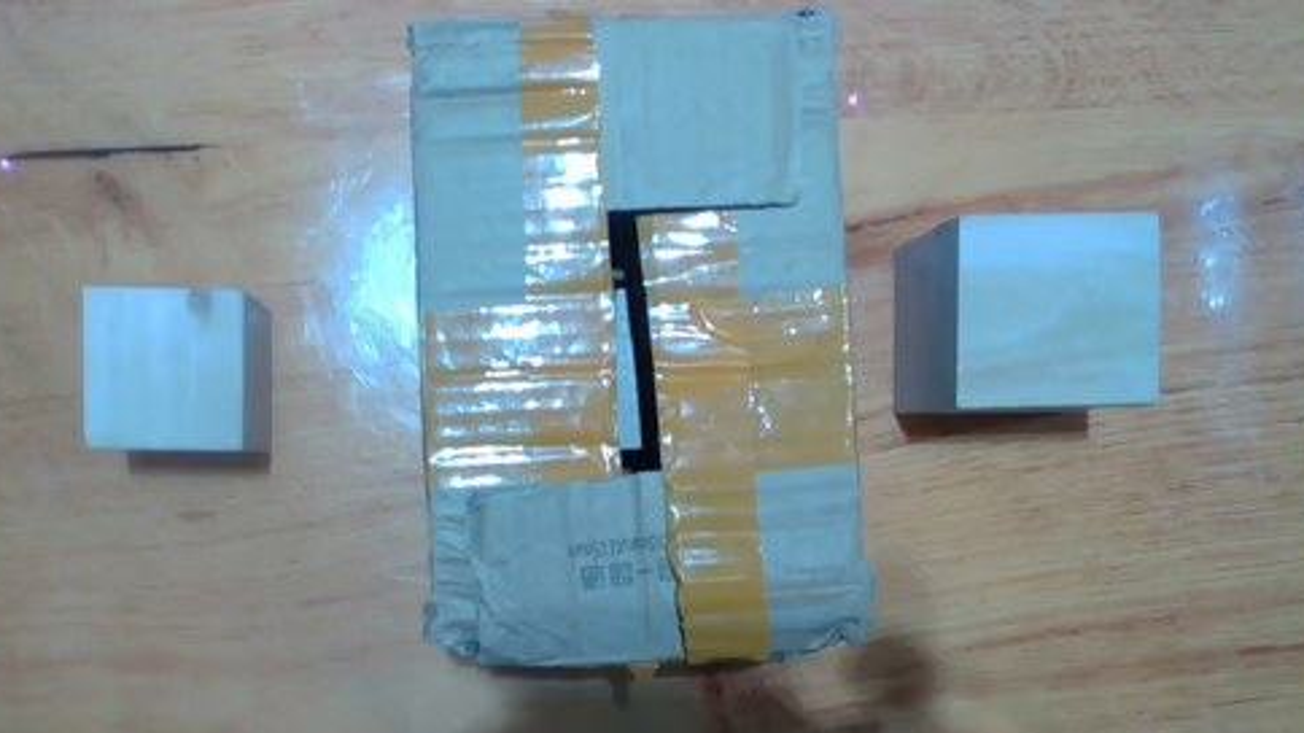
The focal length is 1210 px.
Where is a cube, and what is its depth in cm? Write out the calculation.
Position in the image: (1027, 292)
Edge pixels: (1027, 214), (1027, 408)
Span in pixels = 408 - 214 = 194 px
True span ≈ 5.8 cm
Distance = focal length · true span / span in pixels = 1210 · 5.8 / 194 = 36.2 cm
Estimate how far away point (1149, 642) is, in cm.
42.8
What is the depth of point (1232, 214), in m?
0.42
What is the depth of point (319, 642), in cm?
42.8
